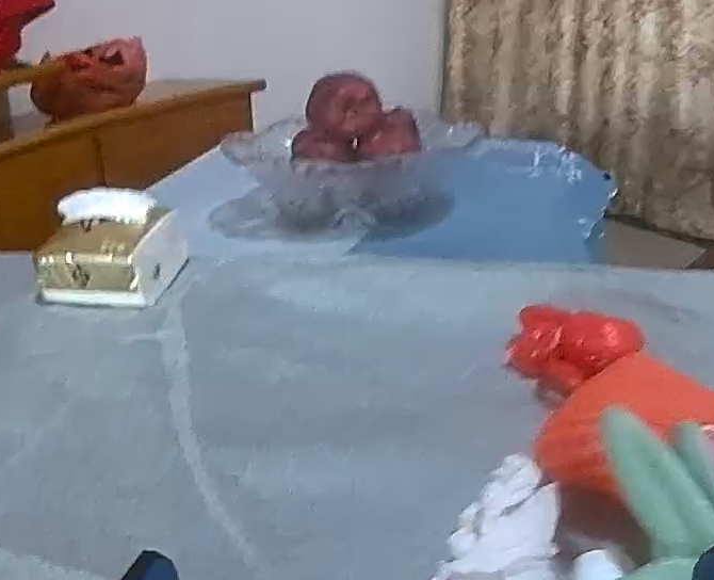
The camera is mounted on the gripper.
> At which pixel can you see the tissue box, and how far away, in centimetres?
column 107, row 267, 50.6 cm
> which is deeper pixel column 535, row 279 or pixel column 684, row 253
Answer in a sentence.
Pixel column 684, row 253 is farther.
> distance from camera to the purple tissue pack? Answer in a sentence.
No purple tissue pack in view, so I can't say.
> what's the real distance the grey-clothed table near column 11, row 496 to pixel column 61, row 254
Tell me briefly.
roughly 25.8 cm
